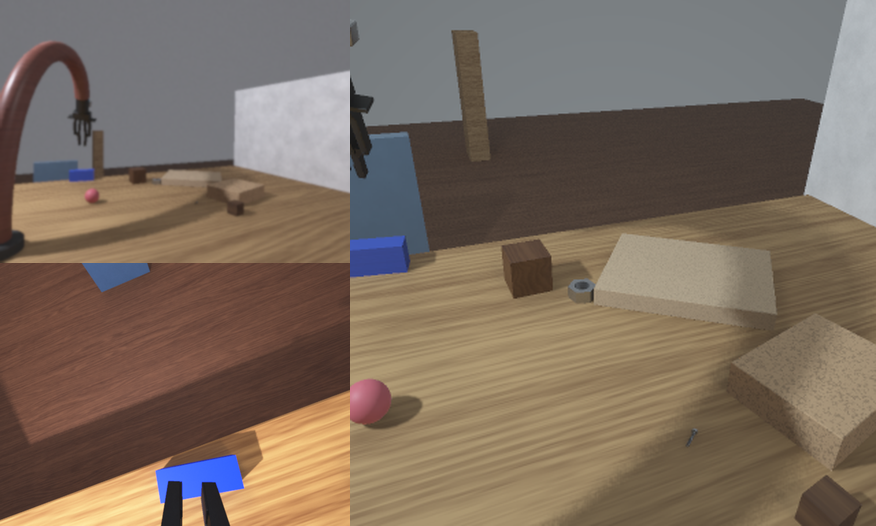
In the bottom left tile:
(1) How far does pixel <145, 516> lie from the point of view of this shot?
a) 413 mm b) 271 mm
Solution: b
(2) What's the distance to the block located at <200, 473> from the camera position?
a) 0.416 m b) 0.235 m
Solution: b
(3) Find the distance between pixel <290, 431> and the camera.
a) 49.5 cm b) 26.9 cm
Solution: b
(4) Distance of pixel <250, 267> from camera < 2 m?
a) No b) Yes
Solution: b
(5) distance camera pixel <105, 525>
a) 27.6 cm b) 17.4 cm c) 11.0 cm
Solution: a
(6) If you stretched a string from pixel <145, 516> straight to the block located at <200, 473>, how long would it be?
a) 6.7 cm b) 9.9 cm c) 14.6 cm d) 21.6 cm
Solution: b
